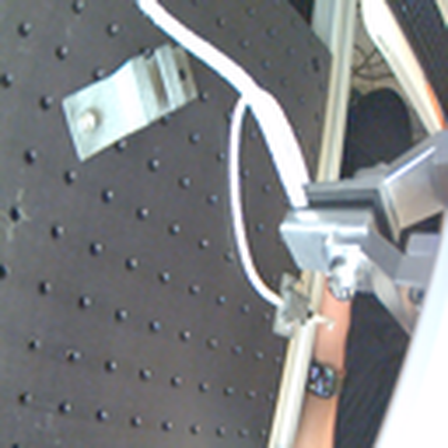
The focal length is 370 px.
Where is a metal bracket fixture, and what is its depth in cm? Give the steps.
Pixel: (145, 92)
Opposite edges: (116, 76), (143, 125)
Span in the image = √((143 − 116)² + (125 − 76)²) = 56 px
True span ≈ 3.0 cm
Depth = focal length × true span ÷ span in the image = 370 × 3.0 ÷ 56 = 19.8 cm
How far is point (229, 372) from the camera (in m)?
0.28
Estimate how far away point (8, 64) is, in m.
0.17
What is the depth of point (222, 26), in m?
0.27
